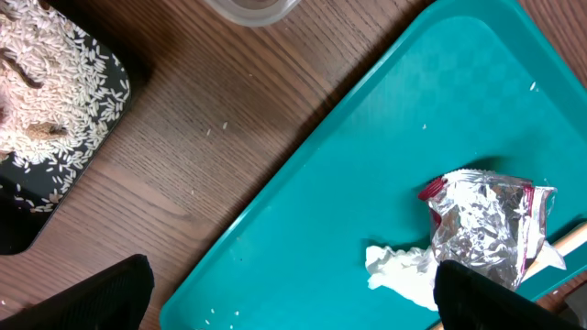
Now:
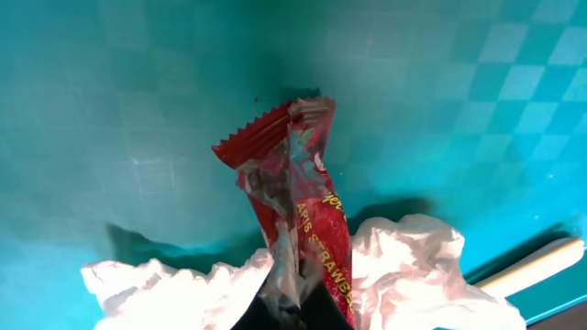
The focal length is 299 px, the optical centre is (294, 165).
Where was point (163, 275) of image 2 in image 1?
[392, 252]
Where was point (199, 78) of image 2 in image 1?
[418, 172]
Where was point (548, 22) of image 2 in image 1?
[548, 135]
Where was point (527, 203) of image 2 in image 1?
[560, 204]
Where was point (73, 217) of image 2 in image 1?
[357, 231]
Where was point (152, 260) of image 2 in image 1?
[386, 246]
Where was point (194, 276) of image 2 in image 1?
[403, 253]
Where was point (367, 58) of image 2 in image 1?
[479, 157]
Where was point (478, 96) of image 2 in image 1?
[525, 163]
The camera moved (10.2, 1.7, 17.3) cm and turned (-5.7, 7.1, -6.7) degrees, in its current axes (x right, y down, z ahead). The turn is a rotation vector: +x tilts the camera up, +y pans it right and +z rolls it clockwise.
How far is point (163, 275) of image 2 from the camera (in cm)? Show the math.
In image 1: (392, 252)
Lens distortion: small
Without the rotation = (392, 252) rotated by (5.7, -7.1, 6.7) degrees = (342, 227)
Disparity in x = 342 - 163 = 179 px
Pixels from centre = 342 - 294 = 48 px
Depth = (focal length * move right - pixels from centre * move ahead) / disparity = (299 * 10.2 - 48 * 17.3) / 179 = (3049.8 - 830.4) / 179 = 2219.4 / 179 = 12.4 cm
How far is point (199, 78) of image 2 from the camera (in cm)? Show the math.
In image 1: (418, 172)
Lens distortion: small
Without the rotation = (418, 172) rotated by (5.7, -7.1, 6.7) degrees = (377, 154)
Disparity in x = 377 - 199 = 178 px
Pixels from centre = 377 - 294 = 83 px
Depth = (focal length * move right - pixels from centre * move ahead) / disparity = (299 * 10.2 - 83 * 17.3) / 178 = (3049.8 - 1435.9) / 178 = 1613.9 / 178 = 9.1 cm
